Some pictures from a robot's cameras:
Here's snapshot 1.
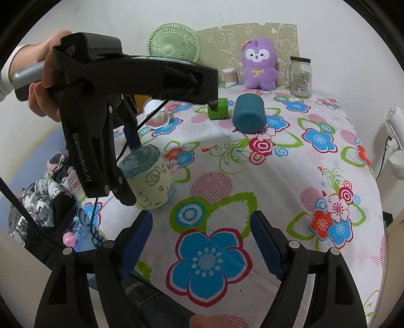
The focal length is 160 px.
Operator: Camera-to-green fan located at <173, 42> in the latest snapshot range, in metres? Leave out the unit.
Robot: 0.401
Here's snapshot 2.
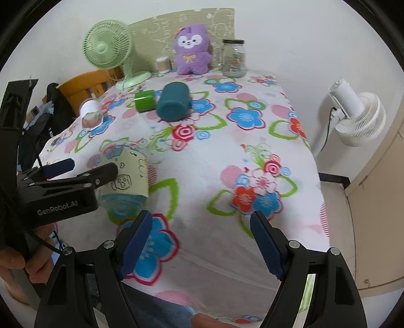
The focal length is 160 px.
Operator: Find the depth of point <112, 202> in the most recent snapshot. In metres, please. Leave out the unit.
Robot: 0.152
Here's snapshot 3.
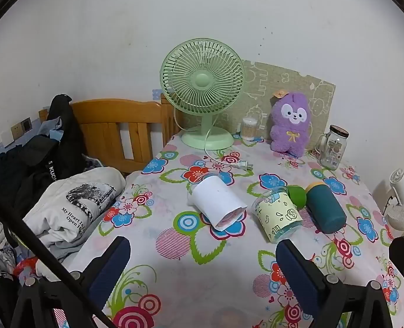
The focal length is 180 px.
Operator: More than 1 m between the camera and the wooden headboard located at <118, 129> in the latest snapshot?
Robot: Nope
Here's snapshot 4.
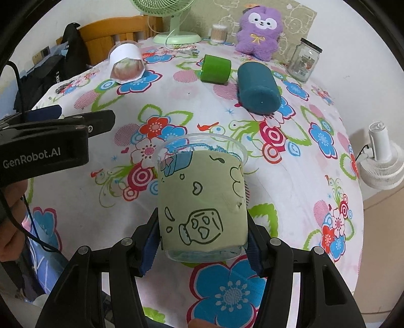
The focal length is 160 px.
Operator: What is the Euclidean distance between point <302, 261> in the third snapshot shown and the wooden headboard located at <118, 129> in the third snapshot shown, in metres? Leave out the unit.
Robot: 0.842
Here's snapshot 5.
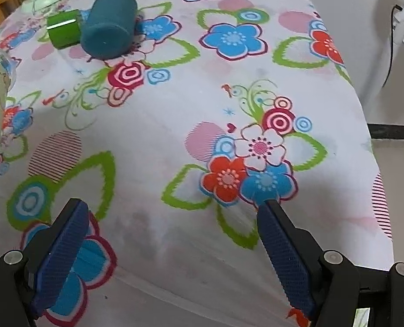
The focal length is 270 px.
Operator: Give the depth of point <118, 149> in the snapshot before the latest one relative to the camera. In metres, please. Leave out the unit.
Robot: 0.167
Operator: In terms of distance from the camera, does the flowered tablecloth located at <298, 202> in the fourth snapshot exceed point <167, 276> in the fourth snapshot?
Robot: Yep
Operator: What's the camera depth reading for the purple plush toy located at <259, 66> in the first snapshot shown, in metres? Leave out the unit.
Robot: 0.430
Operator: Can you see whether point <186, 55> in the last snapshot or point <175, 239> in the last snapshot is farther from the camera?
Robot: point <186, 55> in the last snapshot
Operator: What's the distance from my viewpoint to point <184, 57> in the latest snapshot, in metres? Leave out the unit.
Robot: 0.278
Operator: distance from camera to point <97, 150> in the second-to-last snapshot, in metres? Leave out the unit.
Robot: 0.163
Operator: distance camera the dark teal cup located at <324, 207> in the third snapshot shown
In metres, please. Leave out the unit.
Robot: 0.284
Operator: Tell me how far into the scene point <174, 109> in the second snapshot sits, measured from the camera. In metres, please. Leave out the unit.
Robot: 0.282
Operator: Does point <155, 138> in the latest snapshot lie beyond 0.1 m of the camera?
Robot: Yep
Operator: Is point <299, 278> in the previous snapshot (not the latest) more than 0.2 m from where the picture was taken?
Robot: Nope
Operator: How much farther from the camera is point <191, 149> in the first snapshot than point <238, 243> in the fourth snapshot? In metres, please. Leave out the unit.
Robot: 0.215
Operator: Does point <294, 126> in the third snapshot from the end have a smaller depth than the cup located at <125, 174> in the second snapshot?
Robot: Nope
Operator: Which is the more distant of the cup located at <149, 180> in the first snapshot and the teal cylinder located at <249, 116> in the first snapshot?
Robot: teal cylinder
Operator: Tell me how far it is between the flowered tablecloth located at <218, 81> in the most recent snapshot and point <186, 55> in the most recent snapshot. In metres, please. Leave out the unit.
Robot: 0.058
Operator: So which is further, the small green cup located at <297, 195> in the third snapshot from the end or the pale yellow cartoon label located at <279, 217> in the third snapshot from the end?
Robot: small green cup
